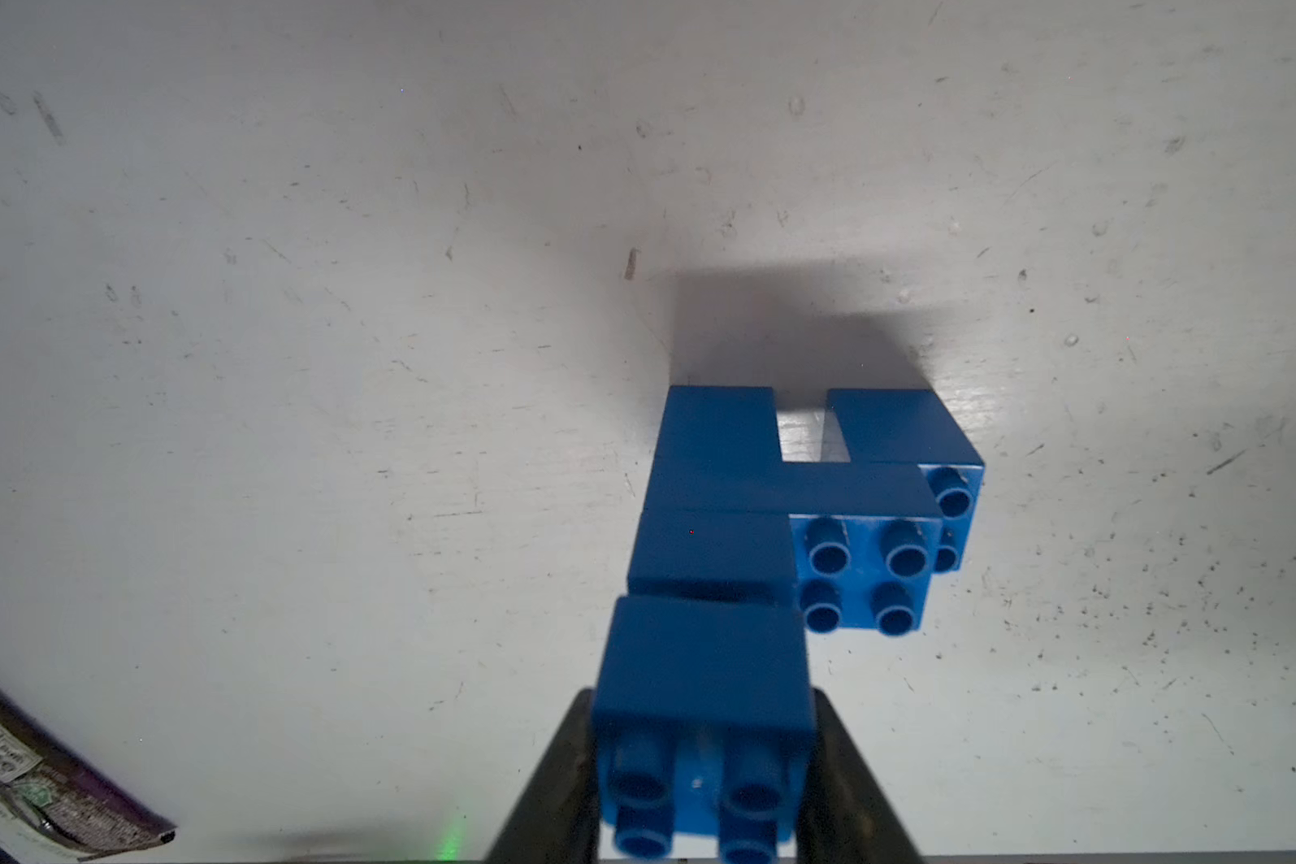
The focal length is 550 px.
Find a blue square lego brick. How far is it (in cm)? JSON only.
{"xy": [703, 704], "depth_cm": 7.7}
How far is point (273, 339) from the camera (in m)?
0.168
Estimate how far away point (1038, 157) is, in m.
0.134
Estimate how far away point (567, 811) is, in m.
0.069
